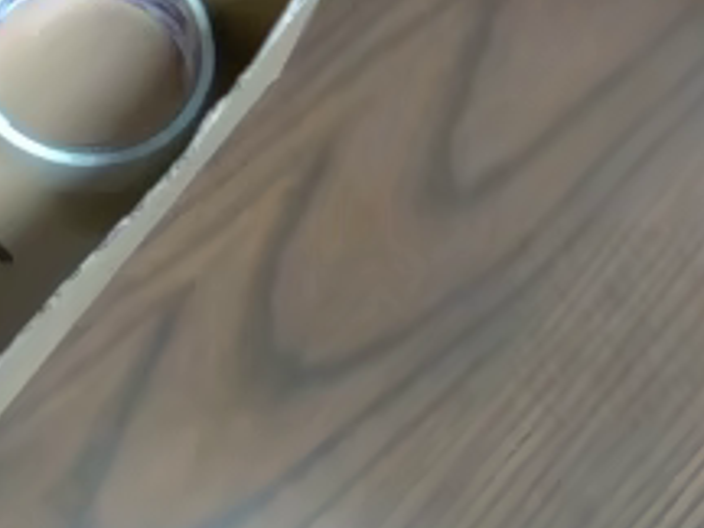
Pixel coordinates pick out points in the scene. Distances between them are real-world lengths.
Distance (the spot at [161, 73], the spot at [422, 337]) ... 136 mm.
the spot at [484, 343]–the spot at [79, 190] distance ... 156 mm.
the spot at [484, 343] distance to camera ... 404 mm.
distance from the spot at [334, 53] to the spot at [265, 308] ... 106 mm.
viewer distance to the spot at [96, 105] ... 386 mm.
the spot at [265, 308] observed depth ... 382 mm.
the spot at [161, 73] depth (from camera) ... 398 mm.
